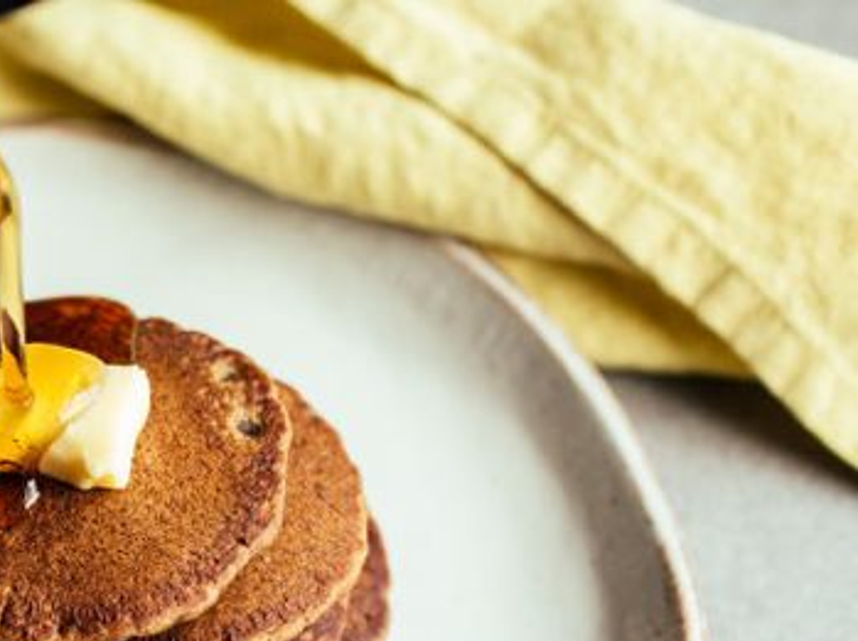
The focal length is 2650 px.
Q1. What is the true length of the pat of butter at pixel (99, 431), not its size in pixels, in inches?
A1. 1.0

